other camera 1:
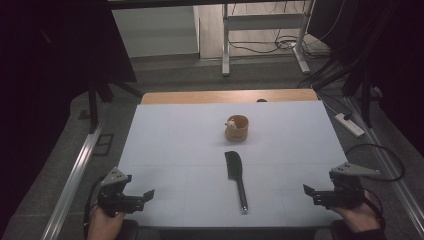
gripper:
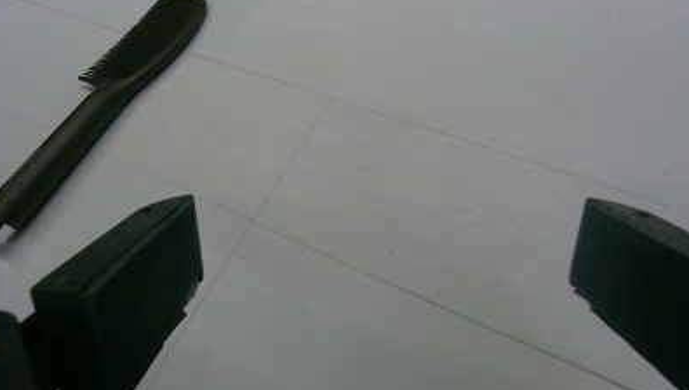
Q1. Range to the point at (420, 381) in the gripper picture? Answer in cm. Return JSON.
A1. {"estimate_cm": 16.1}

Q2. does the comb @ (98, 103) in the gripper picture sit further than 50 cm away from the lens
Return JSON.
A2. {"estimate": false}

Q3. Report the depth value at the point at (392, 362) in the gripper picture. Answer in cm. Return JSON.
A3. {"estimate_cm": 16.5}

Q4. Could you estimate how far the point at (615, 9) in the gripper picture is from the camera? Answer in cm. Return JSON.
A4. {"estimate_cm": 25.2}

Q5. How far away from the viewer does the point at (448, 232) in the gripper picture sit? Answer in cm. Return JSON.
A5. {"estimate_cm": 19.0}

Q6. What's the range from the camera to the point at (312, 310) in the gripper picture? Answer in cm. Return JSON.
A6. {"estimate_cm": 17.9}

